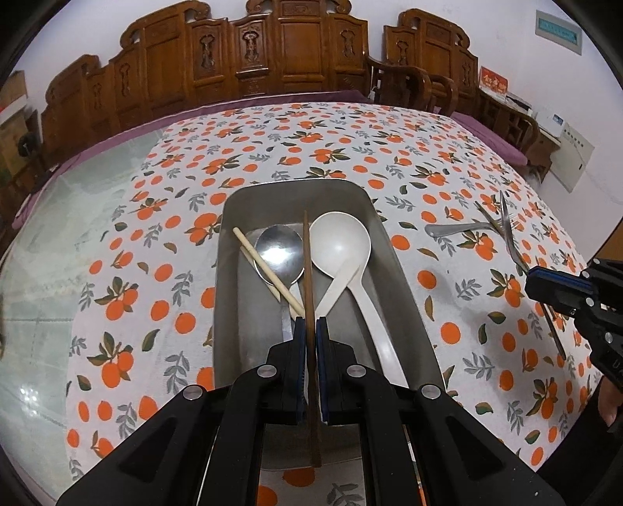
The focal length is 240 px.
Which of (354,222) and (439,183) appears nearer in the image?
(354,222)

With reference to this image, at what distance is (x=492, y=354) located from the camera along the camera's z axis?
163 mm

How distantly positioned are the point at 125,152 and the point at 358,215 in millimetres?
569

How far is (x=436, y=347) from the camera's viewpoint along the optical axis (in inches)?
6.75

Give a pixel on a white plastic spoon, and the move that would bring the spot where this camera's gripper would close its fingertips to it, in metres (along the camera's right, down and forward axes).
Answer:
[343,245], offset (0.028, -0.051, 0.074)

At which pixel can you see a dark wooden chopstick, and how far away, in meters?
[308,265], 0.159 meters

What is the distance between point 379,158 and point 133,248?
1.219 ft

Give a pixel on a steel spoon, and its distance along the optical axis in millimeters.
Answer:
(279,253), 188 millimeters

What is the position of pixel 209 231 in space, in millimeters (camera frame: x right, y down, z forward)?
(-109, -36, 240)

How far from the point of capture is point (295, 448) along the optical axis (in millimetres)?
126

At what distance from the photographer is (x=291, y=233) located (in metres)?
0.195

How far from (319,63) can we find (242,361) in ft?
4.245

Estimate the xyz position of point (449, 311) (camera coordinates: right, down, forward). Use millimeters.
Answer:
(127, 43, 191)

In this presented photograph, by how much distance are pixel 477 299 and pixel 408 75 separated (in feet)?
2.833

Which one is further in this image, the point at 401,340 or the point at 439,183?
the point at 439,183

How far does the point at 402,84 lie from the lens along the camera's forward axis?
0.676 m

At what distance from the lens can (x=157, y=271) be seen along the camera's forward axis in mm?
208

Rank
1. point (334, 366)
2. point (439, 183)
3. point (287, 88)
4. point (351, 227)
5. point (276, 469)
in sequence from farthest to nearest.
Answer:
point (287, 88) > point (439, 183) > point (351, 227) > point (276, 469) > point (334, 366)

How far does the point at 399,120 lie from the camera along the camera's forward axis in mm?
480

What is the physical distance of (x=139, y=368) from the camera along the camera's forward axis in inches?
5.91

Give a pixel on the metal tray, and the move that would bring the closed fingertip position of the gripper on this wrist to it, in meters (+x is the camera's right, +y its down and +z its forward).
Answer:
(402, 282), offset (0.061, -0.023, 0.021)
